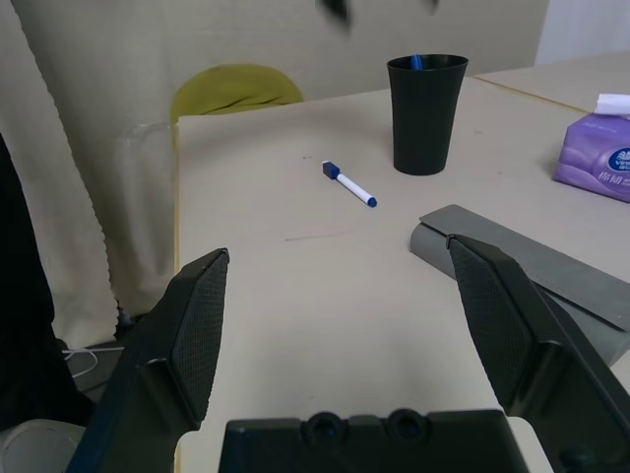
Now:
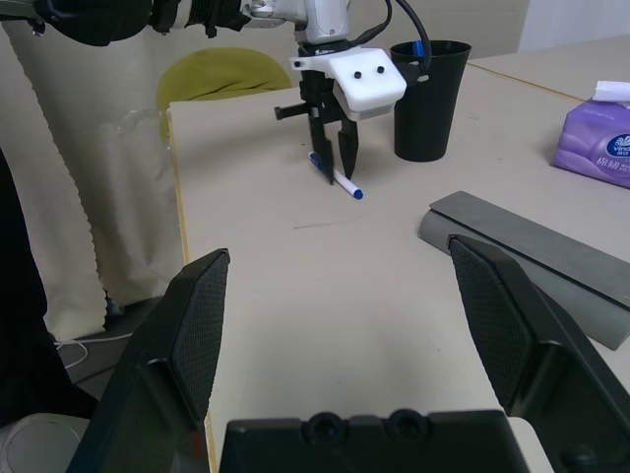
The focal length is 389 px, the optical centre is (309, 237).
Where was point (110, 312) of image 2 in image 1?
[121, 322]
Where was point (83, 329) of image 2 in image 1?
[94, 338]
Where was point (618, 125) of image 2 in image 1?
[620, 139]
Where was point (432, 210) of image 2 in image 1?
[422, 223]
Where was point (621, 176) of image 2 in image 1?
[624, 191]
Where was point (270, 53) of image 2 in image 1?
[282, 69]
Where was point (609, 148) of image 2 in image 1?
[611, 162]
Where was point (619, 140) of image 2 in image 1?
[621, 154]
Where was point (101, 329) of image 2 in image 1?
[112, 338]
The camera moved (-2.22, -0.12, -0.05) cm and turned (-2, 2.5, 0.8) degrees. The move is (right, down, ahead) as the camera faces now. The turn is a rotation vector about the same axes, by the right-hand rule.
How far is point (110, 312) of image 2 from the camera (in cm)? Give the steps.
Match in image 1: (121, 322)
Lens distortion: small
With the camera's turn undone = (121, 322) rotated by (2, -2.5, -0.8) degrees = (102, 312)
Shift in x = 102 - 110 = -8 px, too small to triangulate
Estimated depth ≈ 125.9 cm
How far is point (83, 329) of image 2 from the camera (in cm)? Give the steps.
Match in image 1: (94, 338)
Lens distortion: small
With the camera's turn undone = (94, 338) rotated by (2, -2.5, -0.8) degrees = (75, 329)
Shift in x = 75 - 83 = -8 px, too small to triangulate
Estimated depth ≈ 119.0 cm
